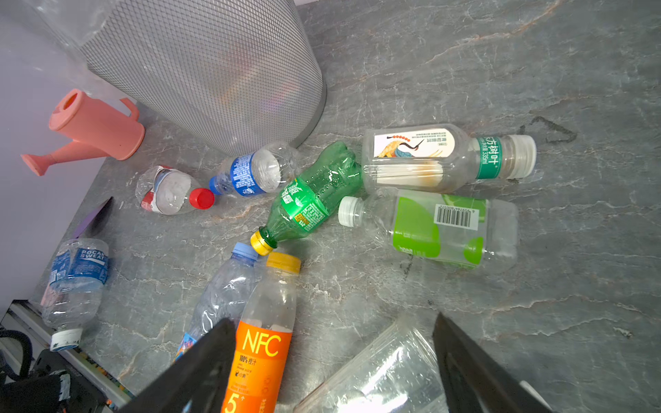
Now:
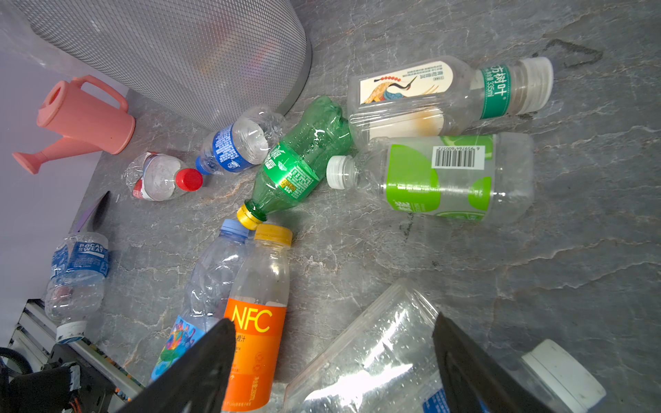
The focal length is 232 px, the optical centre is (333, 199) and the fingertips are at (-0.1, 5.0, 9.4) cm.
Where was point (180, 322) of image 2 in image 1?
[190, 340]
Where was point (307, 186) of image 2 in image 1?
[319, 220]
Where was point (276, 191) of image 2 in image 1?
[290, 223]
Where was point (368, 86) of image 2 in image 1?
[382, 141]
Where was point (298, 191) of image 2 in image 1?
[310, 225]
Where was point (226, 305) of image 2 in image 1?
[237, 328]
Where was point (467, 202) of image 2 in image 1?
[462, 255]
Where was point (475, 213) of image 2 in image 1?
[468, 265]
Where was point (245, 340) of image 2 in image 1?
[256, 363]
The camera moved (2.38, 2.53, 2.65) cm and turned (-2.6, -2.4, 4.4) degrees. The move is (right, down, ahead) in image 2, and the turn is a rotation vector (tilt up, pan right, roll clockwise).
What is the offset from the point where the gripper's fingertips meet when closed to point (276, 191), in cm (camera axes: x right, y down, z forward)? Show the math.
Same point in image 1: (290, 223)
Lens distortion: small
Without the rotation = (290, 223) rotated by (2.6, 2.4, -4.4) degrees = (302, 215)
Shift in x = 302 - 276 = 26 px
Pixels from centre = 302 - 333 = -31 px
Depth = (focal length * move right - pixels from centre * move ahead) / shift = (232 * 2.38 - (-31) * 2.65) / 26 = (552.16 - (-82.15)) / 26 = 634.31 / 26 = 24.4 cm
Right of the camera = (x - centre x) * depth / focal length = (276 - 333) * 24.4 / 232 = -6.0 cm
Down from the camera = (y - centre y) * depth / focal length = (191 - 199) * 24.4 / 232 = -0.8 cm
Offset = (right, down, depth) - fingertips = (-6.0, -0.8, 24.4) - (-0.1, 5.0, 9.4) = (-5.9, -5.8, 15.0) cm
Between the fingers? no
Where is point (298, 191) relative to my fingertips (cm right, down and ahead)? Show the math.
Same point in image 1: (310, 225)
Lens distortion: small, but non-square pixels can throw off triangulation
Depth: about 24.8 cm
Right of the camera = (x - centre x) * depth / focal length = (298 - 333) * 24.8 / 232 = -3.7 cm
Down from the camera = (y - centre y) * depth / focal length = (191 - 199) * 24.8 / 232 = -0.9 cm
Offset = (right, down, depth) - fingertips = (-3.7, -0.9, 24.8) - (-0.1, 5.0, 9.4) = (-3.6, -5.9, 15.4) cm
Between the fingers? no
